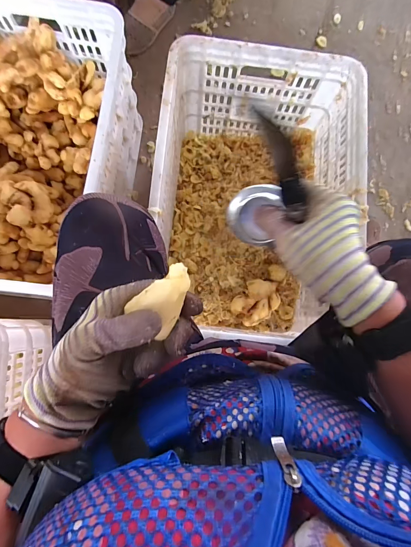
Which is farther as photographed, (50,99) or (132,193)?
(132,193)

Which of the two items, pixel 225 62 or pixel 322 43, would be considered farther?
pixel 322 43

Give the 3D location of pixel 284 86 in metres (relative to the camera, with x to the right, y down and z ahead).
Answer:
(0.158, -0.373, 0.613)

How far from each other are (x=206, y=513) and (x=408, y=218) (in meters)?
0.899

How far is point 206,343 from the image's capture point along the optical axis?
367mm

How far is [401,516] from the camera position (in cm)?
15.8

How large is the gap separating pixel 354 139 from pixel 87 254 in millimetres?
495

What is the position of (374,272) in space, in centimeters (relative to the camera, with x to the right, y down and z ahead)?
(14.1, -0.1, 25.6)

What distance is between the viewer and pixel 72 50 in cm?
62.3

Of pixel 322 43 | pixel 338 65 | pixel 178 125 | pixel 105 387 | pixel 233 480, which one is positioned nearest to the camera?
pixel 233 480

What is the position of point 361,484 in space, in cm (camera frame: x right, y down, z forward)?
(8.6, 11.7, 17.0)

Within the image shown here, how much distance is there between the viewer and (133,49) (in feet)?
2.755

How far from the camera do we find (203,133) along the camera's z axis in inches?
30.60

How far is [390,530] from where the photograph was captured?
0.437ft

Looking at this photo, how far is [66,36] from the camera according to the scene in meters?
0.593

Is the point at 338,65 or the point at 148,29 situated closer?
the point at 338,65

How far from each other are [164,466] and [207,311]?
536 millimetres

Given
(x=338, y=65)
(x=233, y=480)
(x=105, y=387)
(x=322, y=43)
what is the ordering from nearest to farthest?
(x=233, y=480) → (x=105, y=387) → (x=338, y=65) → (x=322, y=43)

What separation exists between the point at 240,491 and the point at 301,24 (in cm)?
112.9

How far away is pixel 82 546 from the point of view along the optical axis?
6.19 inches

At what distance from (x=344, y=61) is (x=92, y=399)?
26.13 inches

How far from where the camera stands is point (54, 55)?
0.608m

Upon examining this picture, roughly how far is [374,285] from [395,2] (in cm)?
109.7
